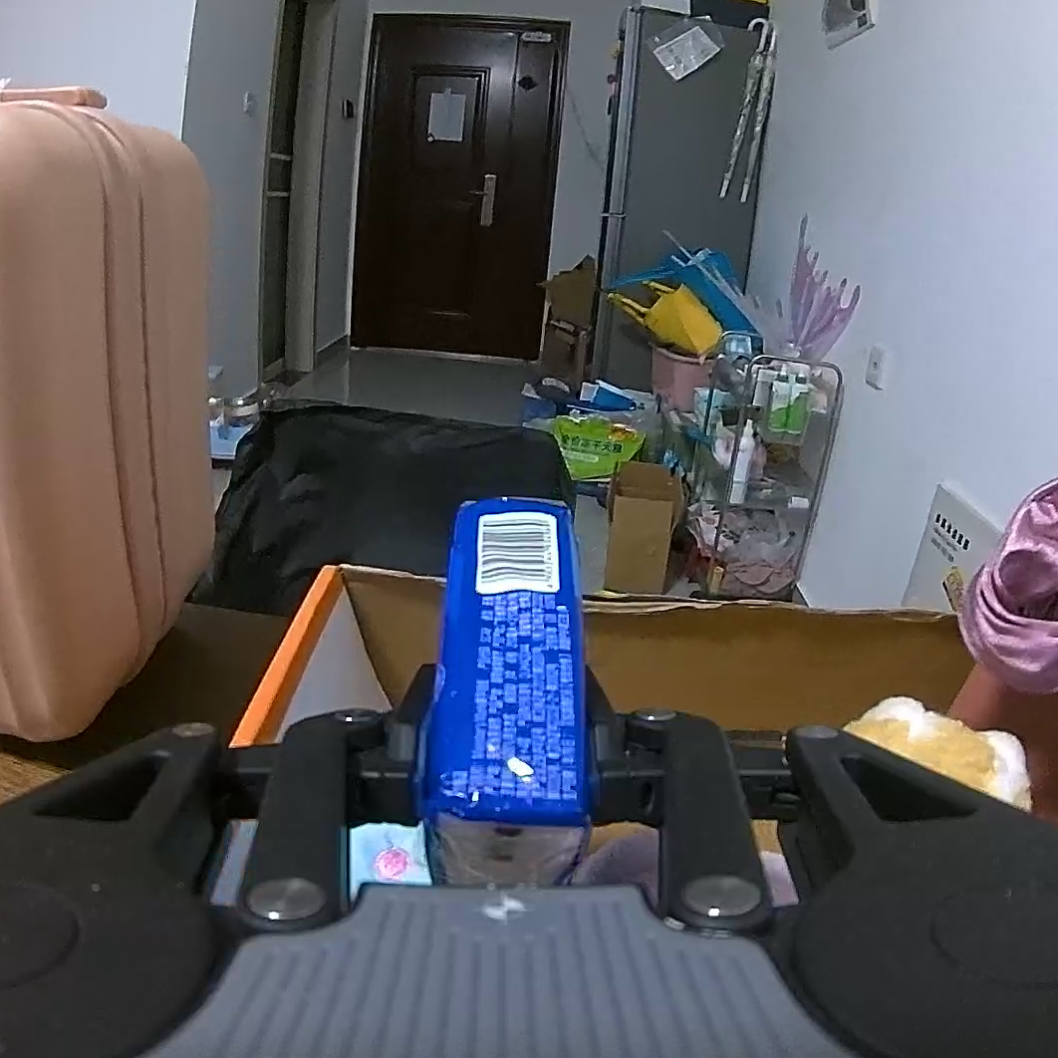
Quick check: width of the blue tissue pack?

Approximately 2.4 centimeters.

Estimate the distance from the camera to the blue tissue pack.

That's 11.1 centimeters.

